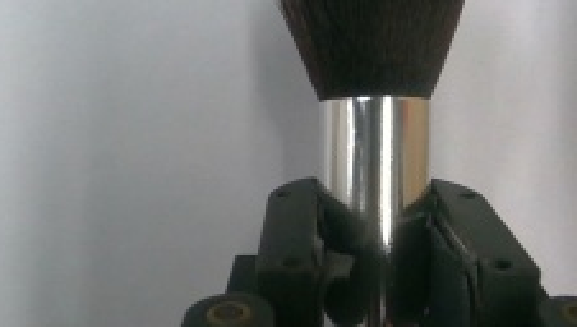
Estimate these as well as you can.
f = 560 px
Between the point at (524, 300) and the point at (177, 251), the one that comes first in depth is the point at (524, 300).
The estimated depth of the point at (167, 185) from the camera is 13.0 centimeters.
In the real scene, the point at (164, 282) and the point at (524, 300) are separated by 8.3 centimeters, point to point.
